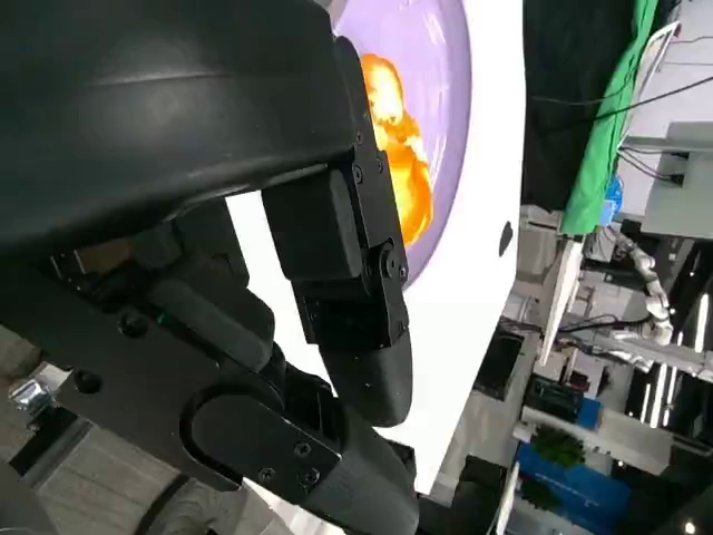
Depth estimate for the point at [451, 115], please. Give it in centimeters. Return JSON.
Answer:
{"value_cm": 33.2}
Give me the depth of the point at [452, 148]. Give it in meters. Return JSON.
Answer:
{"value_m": 0.342}
